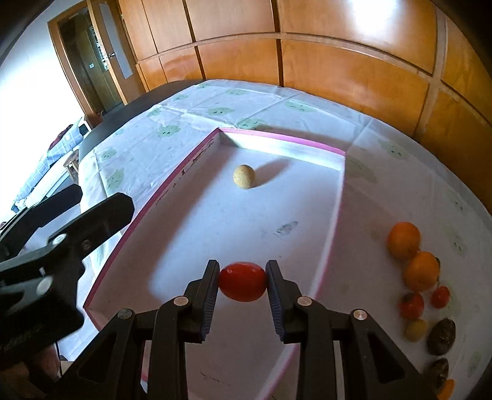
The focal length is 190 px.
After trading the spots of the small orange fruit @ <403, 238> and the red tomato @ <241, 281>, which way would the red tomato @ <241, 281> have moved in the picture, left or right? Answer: right
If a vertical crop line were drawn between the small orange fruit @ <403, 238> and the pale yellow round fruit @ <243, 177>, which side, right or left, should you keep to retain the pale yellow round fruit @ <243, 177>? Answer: left
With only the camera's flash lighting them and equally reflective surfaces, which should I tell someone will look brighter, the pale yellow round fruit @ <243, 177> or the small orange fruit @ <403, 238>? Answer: the small orange fruit
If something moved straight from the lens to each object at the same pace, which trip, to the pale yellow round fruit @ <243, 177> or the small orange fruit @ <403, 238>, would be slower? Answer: the pale yellow round fruit
